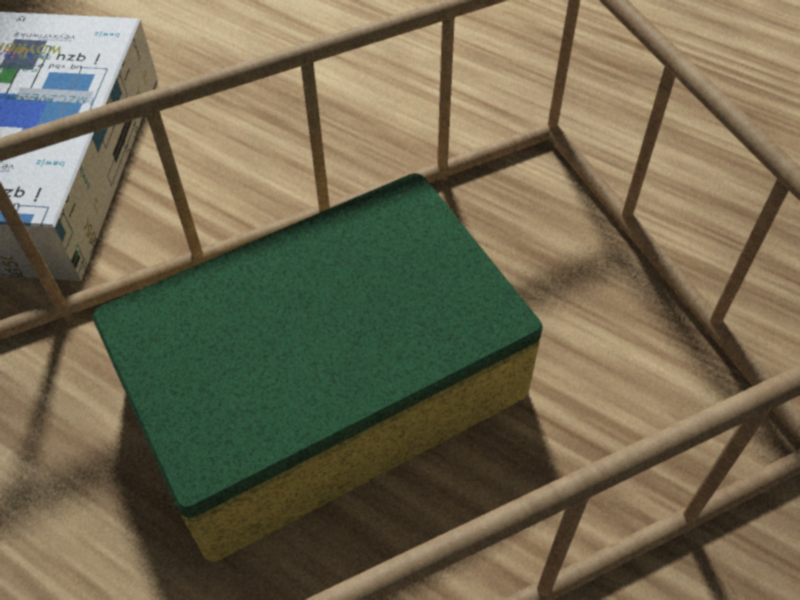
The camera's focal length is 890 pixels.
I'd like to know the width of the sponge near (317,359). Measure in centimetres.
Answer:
10.9 cm
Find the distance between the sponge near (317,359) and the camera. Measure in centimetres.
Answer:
24.5 cm
